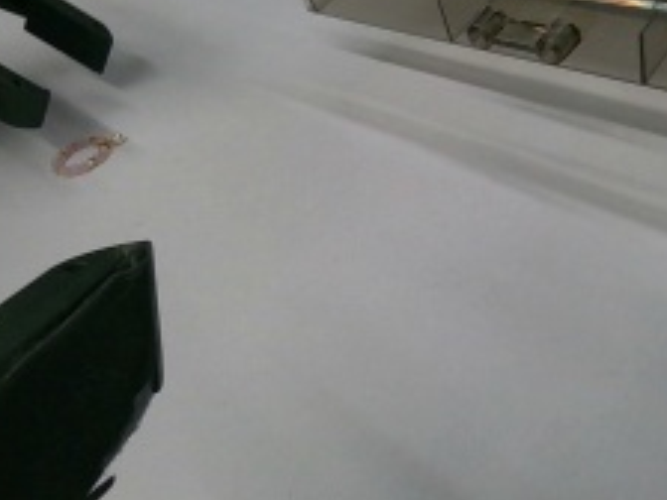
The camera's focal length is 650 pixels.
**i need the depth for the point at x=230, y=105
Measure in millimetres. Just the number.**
301

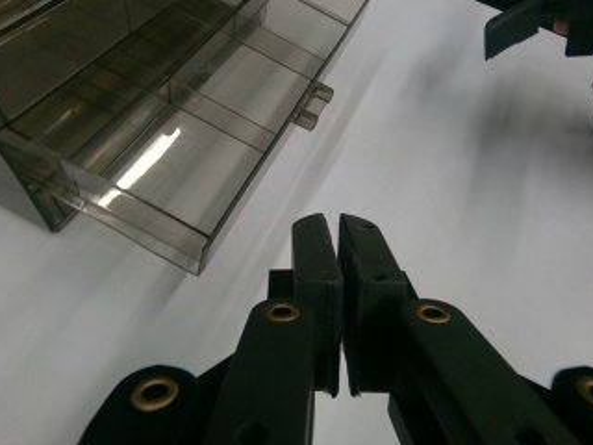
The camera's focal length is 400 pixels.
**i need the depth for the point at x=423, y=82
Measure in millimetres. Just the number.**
328

